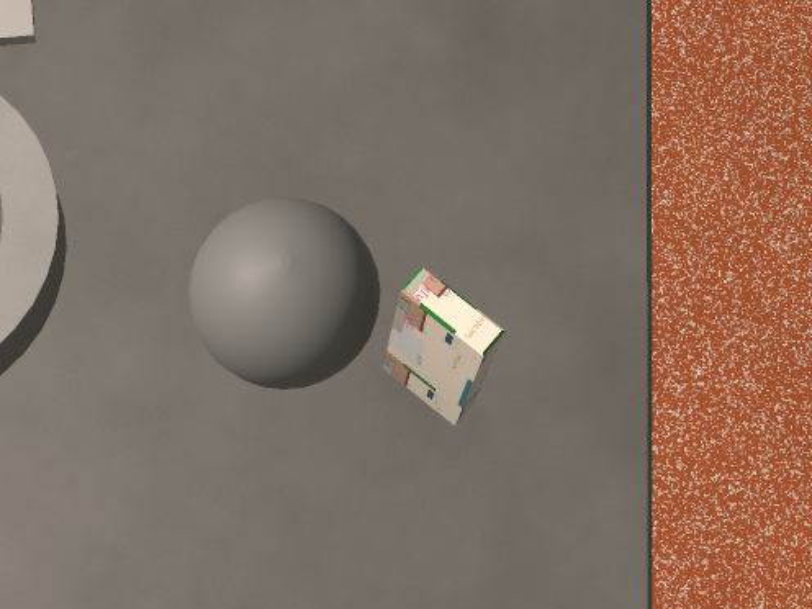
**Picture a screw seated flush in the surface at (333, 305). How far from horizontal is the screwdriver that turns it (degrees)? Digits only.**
52

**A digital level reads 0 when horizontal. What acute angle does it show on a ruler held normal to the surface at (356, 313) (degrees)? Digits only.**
34

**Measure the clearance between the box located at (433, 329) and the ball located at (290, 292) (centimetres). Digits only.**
0.6

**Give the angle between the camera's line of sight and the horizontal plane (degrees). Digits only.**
71

